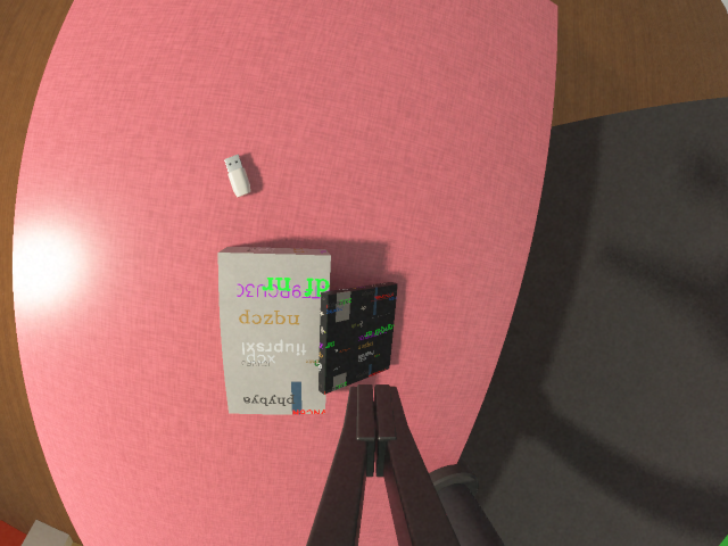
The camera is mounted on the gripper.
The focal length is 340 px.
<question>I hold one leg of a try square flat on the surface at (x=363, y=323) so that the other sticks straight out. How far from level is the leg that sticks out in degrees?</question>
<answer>58 deg.</answer>
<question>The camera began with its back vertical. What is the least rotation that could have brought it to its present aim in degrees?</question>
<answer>73 deg.</answer>
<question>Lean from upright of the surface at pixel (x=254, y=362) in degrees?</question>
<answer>90 deg.</answer>
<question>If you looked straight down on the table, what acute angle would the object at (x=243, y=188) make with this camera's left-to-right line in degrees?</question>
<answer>72 deg.</answer>
